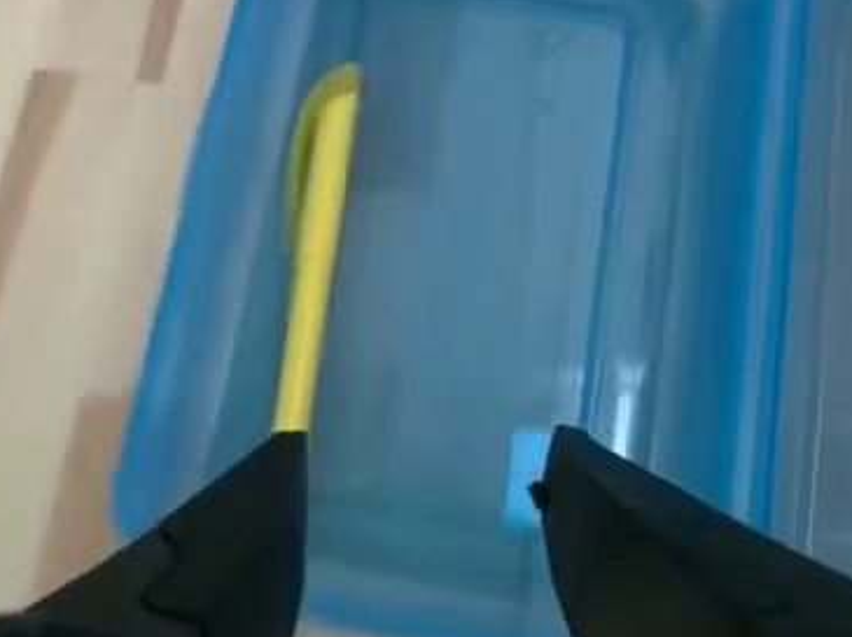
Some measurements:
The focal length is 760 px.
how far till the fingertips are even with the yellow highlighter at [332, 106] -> 140 mm
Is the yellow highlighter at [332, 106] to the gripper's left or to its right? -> Left
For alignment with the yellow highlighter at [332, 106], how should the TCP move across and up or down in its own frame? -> 17 mm to the left / 40 mm up
